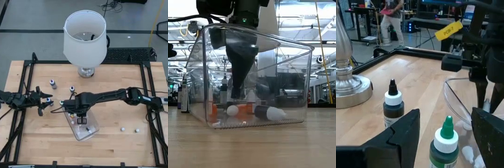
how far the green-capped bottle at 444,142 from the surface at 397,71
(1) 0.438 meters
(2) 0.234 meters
(1)
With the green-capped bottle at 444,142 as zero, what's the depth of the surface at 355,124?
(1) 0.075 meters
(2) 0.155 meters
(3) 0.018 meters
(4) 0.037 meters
(2)
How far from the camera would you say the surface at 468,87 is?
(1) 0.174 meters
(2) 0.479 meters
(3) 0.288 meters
(2)
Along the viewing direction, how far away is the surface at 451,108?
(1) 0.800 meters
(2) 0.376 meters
(2)
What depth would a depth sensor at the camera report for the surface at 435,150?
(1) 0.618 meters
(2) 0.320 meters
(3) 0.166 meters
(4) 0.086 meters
(3)
